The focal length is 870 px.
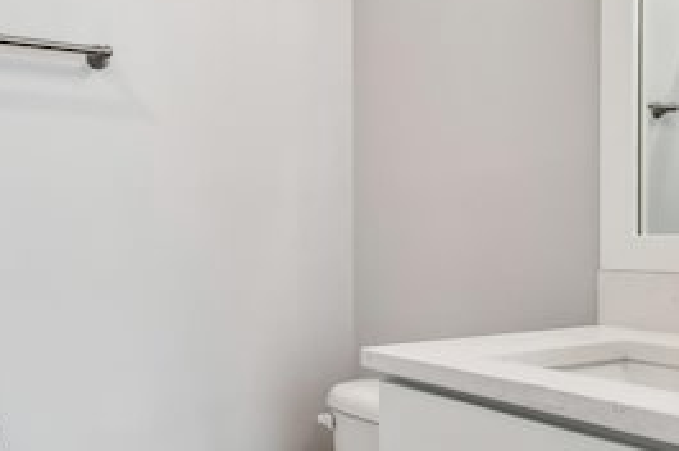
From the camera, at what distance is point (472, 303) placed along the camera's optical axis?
1.86m

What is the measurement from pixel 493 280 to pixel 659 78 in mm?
483

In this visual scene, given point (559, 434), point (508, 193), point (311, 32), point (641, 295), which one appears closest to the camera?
point (559, 434)

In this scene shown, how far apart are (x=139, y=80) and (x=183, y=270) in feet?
1.38

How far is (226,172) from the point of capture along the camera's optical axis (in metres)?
2.03

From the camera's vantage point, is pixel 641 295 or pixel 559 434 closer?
pixel 559 434

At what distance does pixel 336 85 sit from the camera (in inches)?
88.2

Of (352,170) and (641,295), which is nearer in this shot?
(641,295)

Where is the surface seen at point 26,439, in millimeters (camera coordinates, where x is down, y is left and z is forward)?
(439, 646, 1703)

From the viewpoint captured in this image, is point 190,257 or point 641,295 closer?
point 641,295

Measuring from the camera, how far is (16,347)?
1.70m

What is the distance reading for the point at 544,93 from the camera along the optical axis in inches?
68.0

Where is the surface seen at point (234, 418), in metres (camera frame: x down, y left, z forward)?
(0.46, 0.25, 2.00)

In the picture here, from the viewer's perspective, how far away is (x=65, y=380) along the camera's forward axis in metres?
1.76

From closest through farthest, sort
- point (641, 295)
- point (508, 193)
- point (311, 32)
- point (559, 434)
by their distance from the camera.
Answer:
point (559, 434) < point (641, 295) < point (508, 193) < point (311, 32)

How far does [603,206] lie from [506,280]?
0.27 m

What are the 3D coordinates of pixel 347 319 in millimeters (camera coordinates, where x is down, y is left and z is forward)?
(240, -15, 2213)

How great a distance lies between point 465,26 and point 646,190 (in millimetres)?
568

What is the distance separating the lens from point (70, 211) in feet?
5.87

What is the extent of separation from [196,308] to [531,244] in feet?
2.42

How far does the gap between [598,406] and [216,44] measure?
142 centimetres

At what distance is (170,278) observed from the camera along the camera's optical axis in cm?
192

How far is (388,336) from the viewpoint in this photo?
2093 mm
